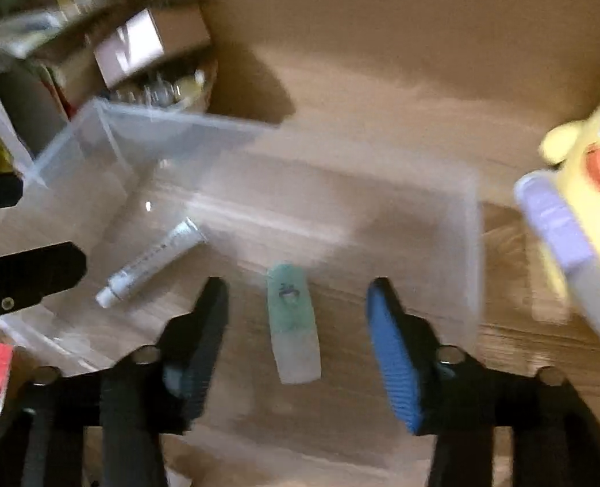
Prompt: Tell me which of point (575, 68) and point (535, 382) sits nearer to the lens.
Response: point (535, 382)

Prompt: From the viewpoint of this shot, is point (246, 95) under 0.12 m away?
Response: nope

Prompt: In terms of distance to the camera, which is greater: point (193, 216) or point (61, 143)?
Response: point (193, 216)

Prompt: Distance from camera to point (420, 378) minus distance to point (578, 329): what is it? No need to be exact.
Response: -0.12 m

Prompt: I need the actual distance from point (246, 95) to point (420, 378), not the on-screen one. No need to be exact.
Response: 0.30 m

